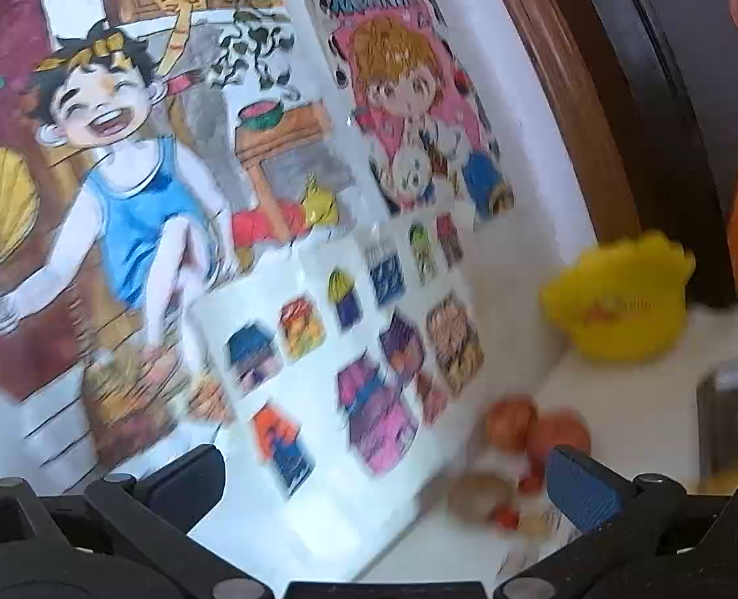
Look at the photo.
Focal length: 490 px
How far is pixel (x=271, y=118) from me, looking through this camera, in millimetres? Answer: 429 millimetres
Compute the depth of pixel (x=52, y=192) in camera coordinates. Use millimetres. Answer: 296 millimetres
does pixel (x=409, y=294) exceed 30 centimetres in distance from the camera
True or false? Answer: true
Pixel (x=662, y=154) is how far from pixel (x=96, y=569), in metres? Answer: 0.961 metres
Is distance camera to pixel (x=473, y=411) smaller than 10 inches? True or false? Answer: false
